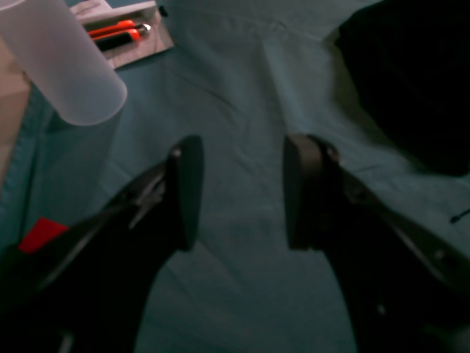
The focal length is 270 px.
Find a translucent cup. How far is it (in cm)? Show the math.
Pixel: (63, 63)
Opposite edges: (27, 73), (85, 30)
Span in the image = sqrt((85 - 27)**2 + (73 - 30)**2) = 72 px
Actual span ~ 6.9 cm
Distance from the camera = focal length * actual span / span in the image = 270 * 6.9 / 72 = 25.9 cm
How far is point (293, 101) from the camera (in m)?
0.32
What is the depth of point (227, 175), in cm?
28.1
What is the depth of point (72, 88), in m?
0.27
